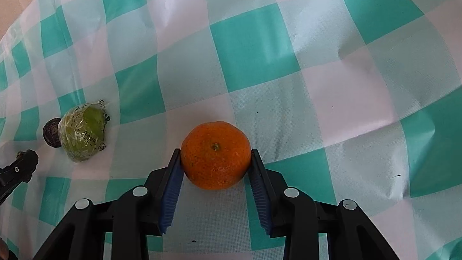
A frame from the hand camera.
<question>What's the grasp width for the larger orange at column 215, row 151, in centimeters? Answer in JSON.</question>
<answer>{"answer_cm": 3.9}</answer>
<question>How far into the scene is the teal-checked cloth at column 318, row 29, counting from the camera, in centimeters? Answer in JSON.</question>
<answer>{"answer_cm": 13.2}</answer>
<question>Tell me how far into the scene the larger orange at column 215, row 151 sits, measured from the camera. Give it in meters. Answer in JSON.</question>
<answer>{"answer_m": 0.102}</answer>
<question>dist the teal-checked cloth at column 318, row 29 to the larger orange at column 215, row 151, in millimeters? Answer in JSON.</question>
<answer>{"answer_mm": 121}</answer>
